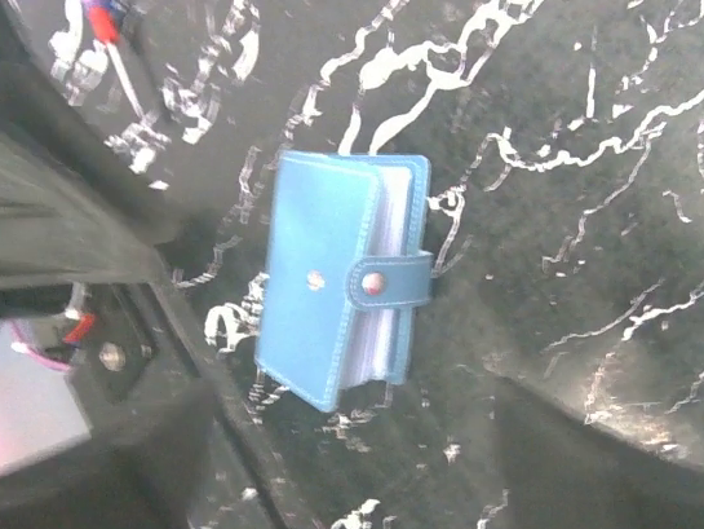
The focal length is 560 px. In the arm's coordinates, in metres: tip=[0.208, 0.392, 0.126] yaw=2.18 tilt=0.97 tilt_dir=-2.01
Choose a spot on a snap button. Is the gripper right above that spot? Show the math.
Snap button: pixel (375, 278)
Going straight down, the gripper lands at: (489, 341)
Error right in the image ~ -0.033 m
Error up in the image ~ 0.026 m
Image right, in the arm's axes = (cos(yaw), sin(yaw)) = (cos(2.18), sin(2.18)) = (-0.572, 0.820)
Image up, in the arm's axes = (-sin(yaw), cos(yaw)) = (-0.820, -0.572)
Move = error right * image right + error up * image up = -0.033 * (-0.572, 0.820) + 0.026 * (-0.820, -0.572) = (-0.002, -0.042) m
Goal = tip + move = (0.208, 0.392) + (-0.002, -0.042) = (0.206, 0.350) m
Length of the move = sqrt((-0.002)**2 + (-0.042)**2) = 0.042 m
Lined up (within 0.02 m)? 0.042 >= 0.02, so no
